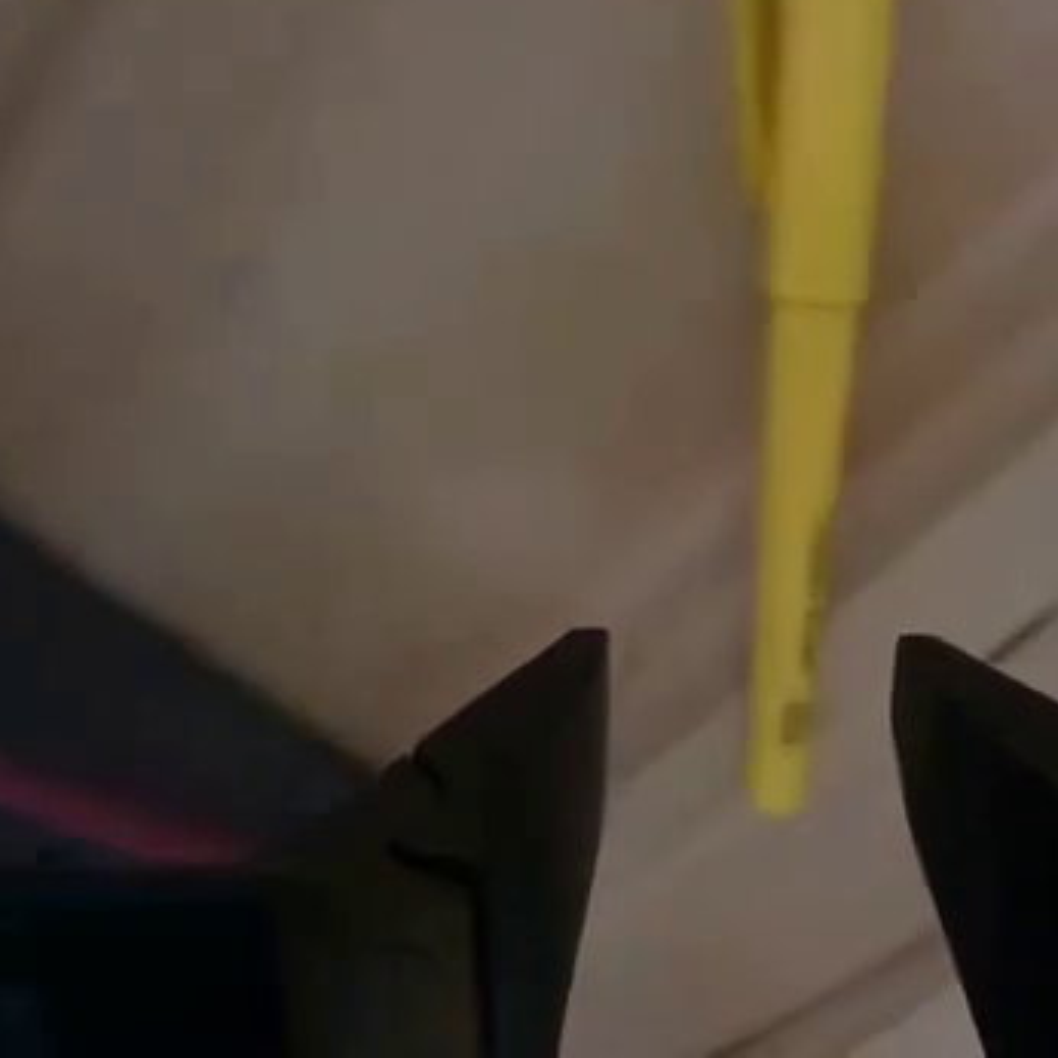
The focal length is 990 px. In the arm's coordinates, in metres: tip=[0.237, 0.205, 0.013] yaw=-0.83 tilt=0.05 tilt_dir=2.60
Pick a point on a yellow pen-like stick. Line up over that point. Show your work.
Yellow pen-like stick: at (811, 295)
Spot straight below the gripper: (764, 607)
Error right in the picture ≈ 0.003 m
Error up in the picture ≈ 0.040 m
Picture right, in the arm's axes = (cos(yaw), sin(yaw)) = (cos(-0.83), sin(-0.83)) = (0.675, -0.738)
Picture up, in the arm's axes = (-sin(yaw), cos(yaw)) = (0.738, 0.675)
Move = error right × picture right + error up × picture up = 0.003 × (0.675, -0.738) + 0.040 × (0.738, 0.675) = (0.032, 0.025) m
New position = tip + move = (0.237, 0.205) + (0.032, 0.025) = (0.269, 0.230) m
Length of the move = √(0.032² + 0.025²) = 0.041 m
Lined up before the move (within 0.02 m)? 0.041 ≥ 0.02, so no
